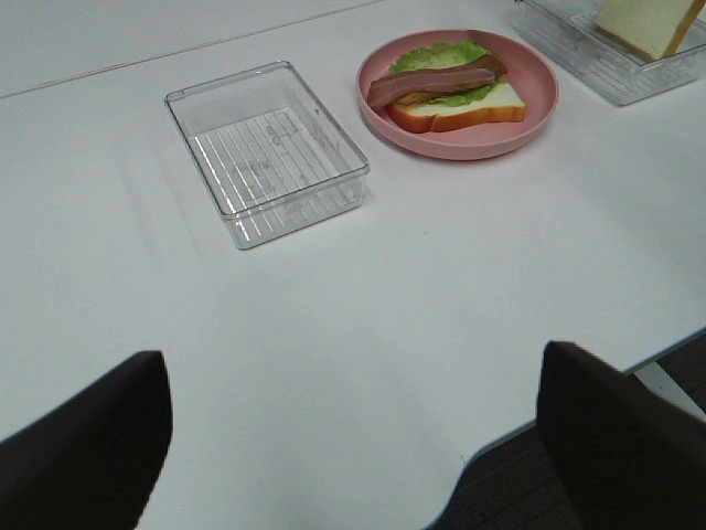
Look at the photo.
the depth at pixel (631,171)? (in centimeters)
Roughly 52.3 cm from the viewpoint.
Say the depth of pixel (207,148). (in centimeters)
Around 55.6 cm.
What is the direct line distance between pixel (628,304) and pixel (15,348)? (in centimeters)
About 46.5 cm apart.
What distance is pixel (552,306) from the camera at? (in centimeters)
About 42.5 cm.
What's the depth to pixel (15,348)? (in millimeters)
Depth: 408 mm.
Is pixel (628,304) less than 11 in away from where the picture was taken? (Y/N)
N
